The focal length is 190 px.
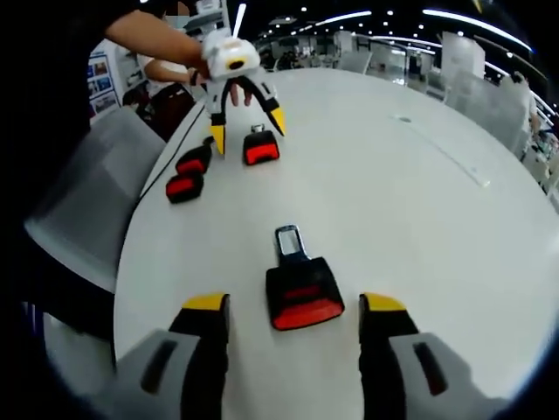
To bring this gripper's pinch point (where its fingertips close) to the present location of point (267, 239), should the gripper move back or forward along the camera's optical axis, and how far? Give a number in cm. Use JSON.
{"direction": "forward", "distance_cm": 5.0}

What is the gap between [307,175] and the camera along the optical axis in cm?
23.2

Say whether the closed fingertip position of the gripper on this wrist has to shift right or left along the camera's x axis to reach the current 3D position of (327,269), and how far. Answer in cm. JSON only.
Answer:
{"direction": "right", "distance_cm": 2.4}

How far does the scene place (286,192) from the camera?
0.21 metres

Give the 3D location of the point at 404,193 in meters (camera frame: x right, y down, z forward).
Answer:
(0.147, -0.025, 0.194)

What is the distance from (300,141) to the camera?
0.973 feet

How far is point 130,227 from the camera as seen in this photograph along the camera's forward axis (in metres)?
0.21

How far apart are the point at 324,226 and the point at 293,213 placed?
0.117 ft

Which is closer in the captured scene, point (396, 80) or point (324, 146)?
point (324, 146)

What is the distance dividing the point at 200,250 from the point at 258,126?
0.913ft

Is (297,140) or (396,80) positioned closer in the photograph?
(297,140)

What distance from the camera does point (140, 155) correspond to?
324 mm

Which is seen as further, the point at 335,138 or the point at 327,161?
the point at 335,138

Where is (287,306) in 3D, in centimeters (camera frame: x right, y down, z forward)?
(0.1, 5.6, 10.2)

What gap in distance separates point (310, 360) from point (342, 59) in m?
2.02

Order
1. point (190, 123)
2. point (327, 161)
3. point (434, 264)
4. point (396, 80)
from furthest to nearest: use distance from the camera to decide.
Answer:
point (396, 80)
point (190, 123)
point (327, 161)
point (434, 264)

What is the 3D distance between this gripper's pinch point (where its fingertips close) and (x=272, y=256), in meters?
0.05

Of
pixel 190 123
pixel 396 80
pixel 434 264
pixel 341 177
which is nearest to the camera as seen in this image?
pixel 434 264

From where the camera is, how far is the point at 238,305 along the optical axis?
0.14 meters

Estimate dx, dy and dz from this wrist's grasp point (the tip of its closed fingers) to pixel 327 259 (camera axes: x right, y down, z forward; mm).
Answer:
(32, -22, 29)

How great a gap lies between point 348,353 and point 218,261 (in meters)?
0.14

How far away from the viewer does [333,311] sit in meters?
0.10

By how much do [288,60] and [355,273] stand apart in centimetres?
635.5

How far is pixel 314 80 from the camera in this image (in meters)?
0.75

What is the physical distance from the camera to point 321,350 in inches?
4.15

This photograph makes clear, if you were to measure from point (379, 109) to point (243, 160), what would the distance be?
392mm

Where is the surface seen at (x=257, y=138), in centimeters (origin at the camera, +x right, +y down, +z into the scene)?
(-4.3, -11.2, 25.6)
